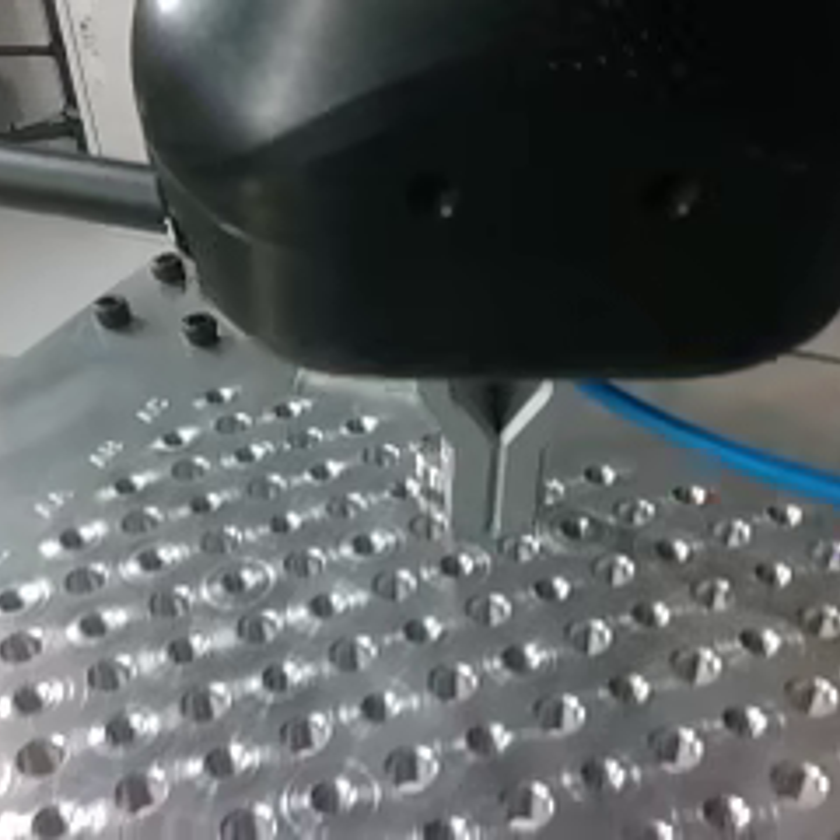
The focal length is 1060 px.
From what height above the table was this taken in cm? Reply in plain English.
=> It's 14.9 centimeters up.
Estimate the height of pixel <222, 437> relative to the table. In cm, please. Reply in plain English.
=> Its height is 0.0 centimeters.
